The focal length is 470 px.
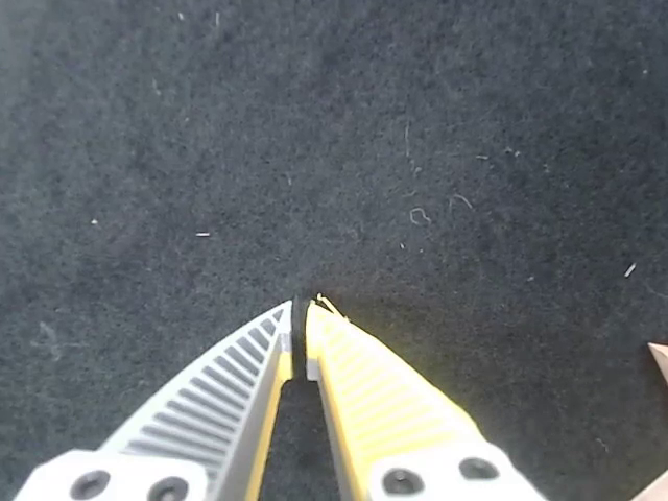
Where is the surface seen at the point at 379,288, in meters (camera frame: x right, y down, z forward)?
(0.015, 0.012, 0.129)

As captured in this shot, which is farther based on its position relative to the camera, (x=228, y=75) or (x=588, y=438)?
(x=588, y=438)

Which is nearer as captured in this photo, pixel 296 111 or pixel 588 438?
pixel 296 111

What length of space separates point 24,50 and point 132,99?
27mm

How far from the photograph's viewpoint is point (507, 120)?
121 mm

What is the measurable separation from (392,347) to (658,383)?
79mm

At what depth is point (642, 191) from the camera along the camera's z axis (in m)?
0.126

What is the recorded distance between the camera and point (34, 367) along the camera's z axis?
0.430 feet

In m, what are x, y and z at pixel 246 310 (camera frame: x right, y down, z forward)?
(-0.021, 0.018, 0.129)

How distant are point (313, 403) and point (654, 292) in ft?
0.327

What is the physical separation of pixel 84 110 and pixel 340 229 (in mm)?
70

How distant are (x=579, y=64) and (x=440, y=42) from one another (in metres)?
0.036

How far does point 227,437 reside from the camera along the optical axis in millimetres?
82

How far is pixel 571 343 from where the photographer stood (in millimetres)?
134

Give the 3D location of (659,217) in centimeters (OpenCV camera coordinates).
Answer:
(9.0, -0.7, 12.8)

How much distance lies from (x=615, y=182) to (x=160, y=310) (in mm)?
126

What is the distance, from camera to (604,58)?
0.390 ft

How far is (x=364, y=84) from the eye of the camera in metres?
0.118

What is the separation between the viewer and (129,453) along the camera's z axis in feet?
0.260

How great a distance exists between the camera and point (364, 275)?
12.8cm
